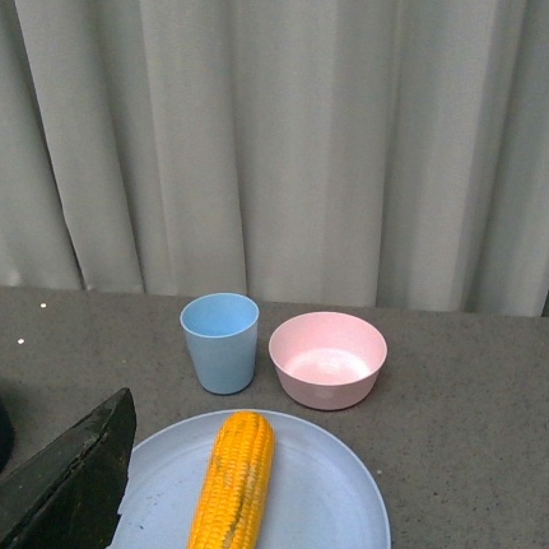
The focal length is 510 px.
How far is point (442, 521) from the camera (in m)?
0.394
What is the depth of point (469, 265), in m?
0.645
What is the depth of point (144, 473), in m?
0.414
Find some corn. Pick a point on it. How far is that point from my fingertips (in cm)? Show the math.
Where the fingertips would meet: at (330, 401), depth ≈ 10.0 cm
Corn: at (229, 511), depth ≈ 34.7 cm
Ahead = object depth − fingertip depth = 34.7 − 10.0 = 24.7 cm
Right of the fingertips ≈ -5.0 cm
Down from the fingertips ≈ 13.1 cm
Straight-line distance = √(ahead² + right² + down²) = √(24.7² + (-5.0)² + 13.1²) = 28.4 cm
